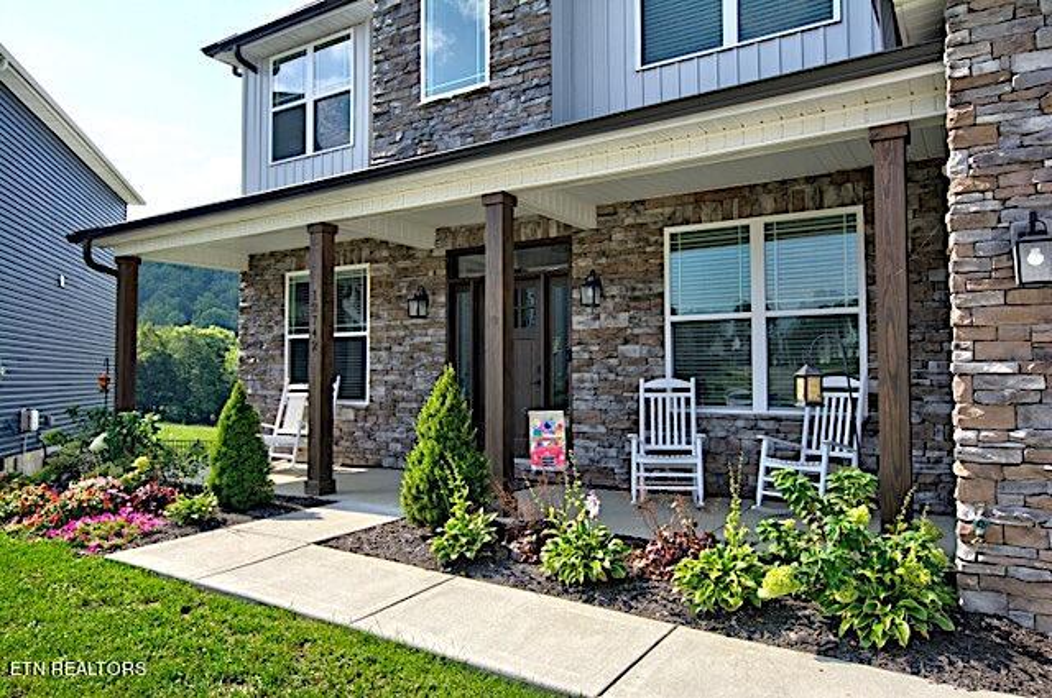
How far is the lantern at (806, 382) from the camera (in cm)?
466.8
